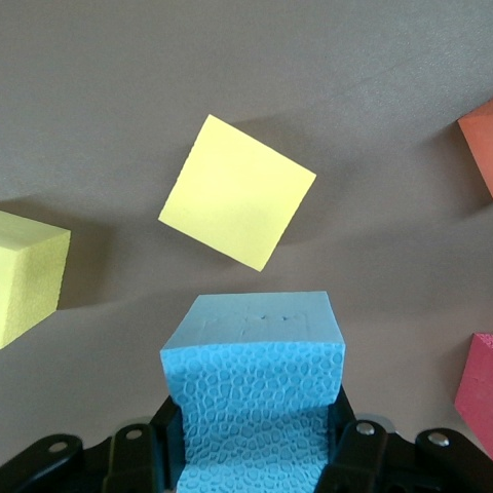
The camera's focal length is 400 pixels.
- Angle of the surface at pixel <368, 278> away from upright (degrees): 90 degrees
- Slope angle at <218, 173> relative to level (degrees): 3 degrees
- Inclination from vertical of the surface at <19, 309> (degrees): 1 degree
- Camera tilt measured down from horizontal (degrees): 77 degrees
